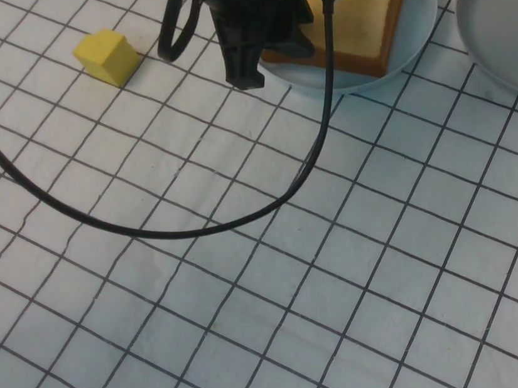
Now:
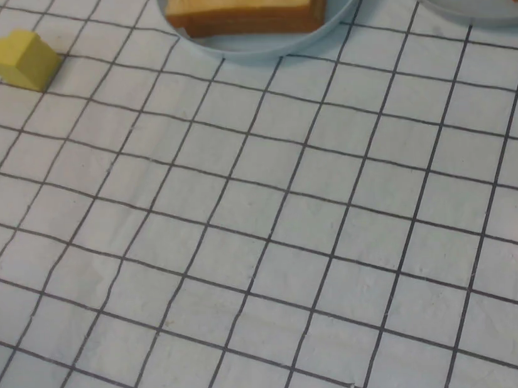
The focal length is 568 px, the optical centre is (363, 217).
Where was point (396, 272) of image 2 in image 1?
[420, 314]
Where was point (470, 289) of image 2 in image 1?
[483, 341]
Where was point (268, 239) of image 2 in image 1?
[311, 264]
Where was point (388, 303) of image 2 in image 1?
[410, 340]
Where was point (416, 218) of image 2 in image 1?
[445, 268]
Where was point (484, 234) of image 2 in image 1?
[502, 293]
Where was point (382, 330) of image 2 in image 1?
[402, 364]
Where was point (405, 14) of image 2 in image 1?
[460, 73]
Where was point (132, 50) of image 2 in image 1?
[207, 62]
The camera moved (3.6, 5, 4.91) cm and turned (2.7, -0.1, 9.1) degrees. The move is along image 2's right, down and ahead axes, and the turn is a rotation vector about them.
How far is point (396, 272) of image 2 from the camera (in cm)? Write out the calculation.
In image 1: (420, 314)
Lens distortion: small
Corrected for the turn = (420, 314) rotated by (-2.7, 0.1, -9.1) degrees = (438, 331)
Disparity in y = 331 − 272 = 59 px
Pixels from centre = 331 − 217 = 114 px
Depth = (focal length × move down − pixels from centre × move ahead) / disparity = (568 × 5 − 114 × 4.91) / 59 = (2840 − 559.74) / 59 = 2280.26 / 59 = 38.6 cm
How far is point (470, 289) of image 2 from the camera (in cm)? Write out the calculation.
In image 1: (483, 341)
Lens distortion: small
Corrected for the turn = (483, 341) rotated by (-2.7, 0.1, -9.1) degrees = (506, 348)
Disparity in y = 348 − 289 = 59 px
Pixels from centre = 348 − 217 = 131 px
Depth = (focal length × move down − pixels from centre × move ahead) / disparity = (568 × 5 − 131 × 4.91) / 59 = (2840 − 643.21) / 59 = 2196.79 / 59 = 37.2 cm
